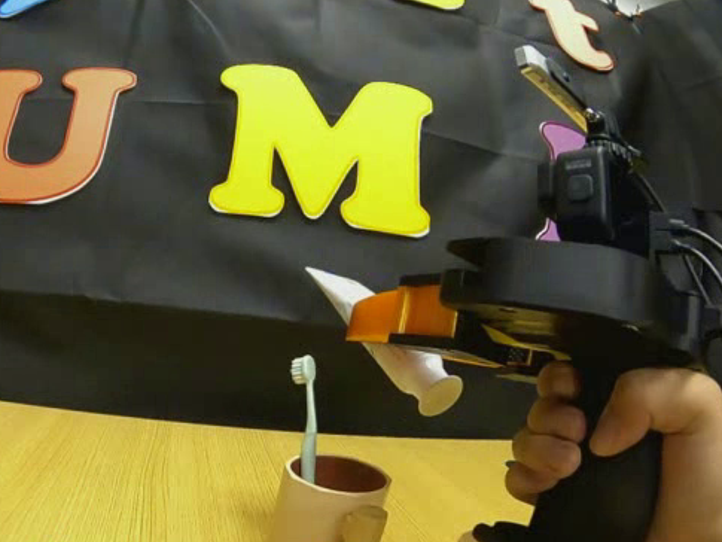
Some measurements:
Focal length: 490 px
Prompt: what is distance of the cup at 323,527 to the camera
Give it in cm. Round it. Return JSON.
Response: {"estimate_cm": 25}

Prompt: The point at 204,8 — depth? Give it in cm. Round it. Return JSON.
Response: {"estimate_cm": 71}

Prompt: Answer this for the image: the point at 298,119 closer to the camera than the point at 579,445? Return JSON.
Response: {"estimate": false}

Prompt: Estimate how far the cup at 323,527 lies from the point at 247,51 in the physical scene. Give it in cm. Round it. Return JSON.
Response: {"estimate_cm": 77}

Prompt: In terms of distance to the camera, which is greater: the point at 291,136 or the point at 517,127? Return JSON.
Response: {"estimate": "point at 517,127"}

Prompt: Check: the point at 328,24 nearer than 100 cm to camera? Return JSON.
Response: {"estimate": true}

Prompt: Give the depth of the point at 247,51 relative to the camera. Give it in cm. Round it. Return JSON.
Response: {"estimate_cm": 72}

